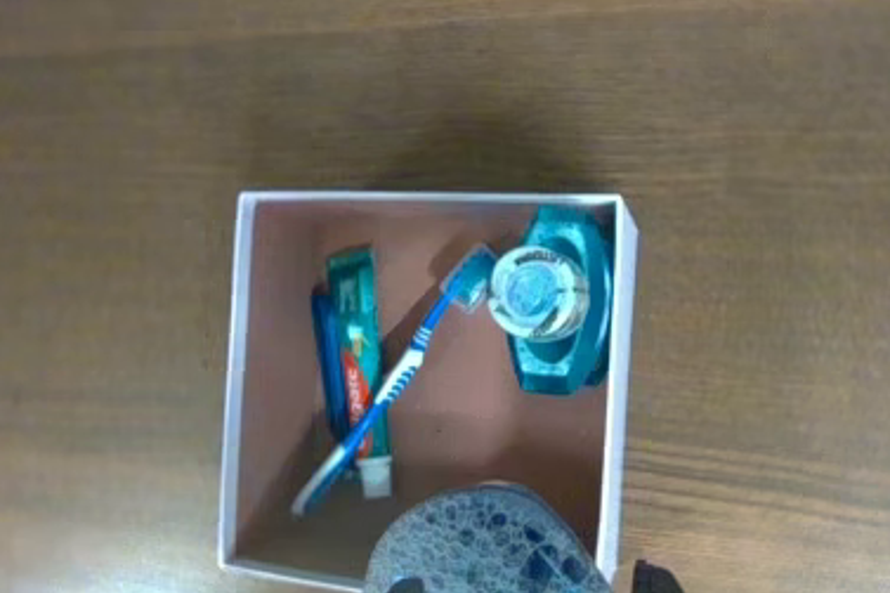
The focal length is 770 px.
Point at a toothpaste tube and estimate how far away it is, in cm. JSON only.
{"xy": [350, 263], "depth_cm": 46.0}
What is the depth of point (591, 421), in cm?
42.9
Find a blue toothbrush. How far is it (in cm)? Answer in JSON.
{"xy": [466, 284], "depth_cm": 43.1}
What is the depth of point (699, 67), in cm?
41.9
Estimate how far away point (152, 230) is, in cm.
50.8
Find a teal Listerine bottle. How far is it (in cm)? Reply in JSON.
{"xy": [551, 279], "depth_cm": 26.0}
